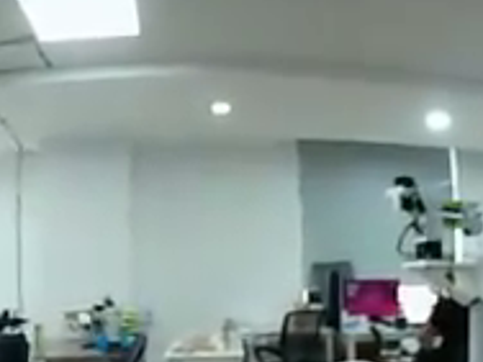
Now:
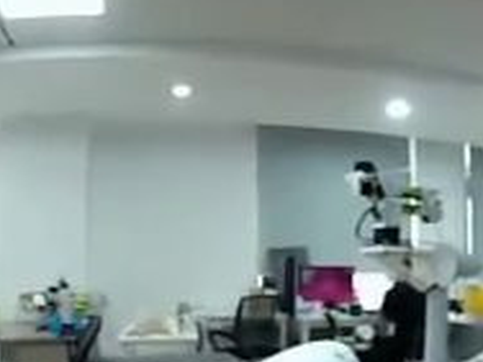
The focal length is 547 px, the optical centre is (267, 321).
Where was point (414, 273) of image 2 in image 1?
[457, 287]
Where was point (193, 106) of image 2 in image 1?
[233, 123]
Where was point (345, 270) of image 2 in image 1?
[390, 284]
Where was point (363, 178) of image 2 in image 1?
[403, 193]
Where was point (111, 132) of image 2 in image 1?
[153, 150]
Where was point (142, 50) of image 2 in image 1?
[180, 68]
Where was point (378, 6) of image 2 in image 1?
[412, 18]
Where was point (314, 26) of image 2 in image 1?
[350, 41]
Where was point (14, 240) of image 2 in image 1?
[58, 259]
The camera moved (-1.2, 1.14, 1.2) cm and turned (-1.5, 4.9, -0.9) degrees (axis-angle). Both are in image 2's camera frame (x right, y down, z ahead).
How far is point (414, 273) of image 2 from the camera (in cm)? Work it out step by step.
Match in image 1: (457, 287)
Lens distortion: too large to triangulate
Depth by eye ≈ 213.5 cm
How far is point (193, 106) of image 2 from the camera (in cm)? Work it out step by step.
Match in image 1: (233, 123)
Lens distortion: too large to triangulate
Depth by eye ≈ 433.7 cm
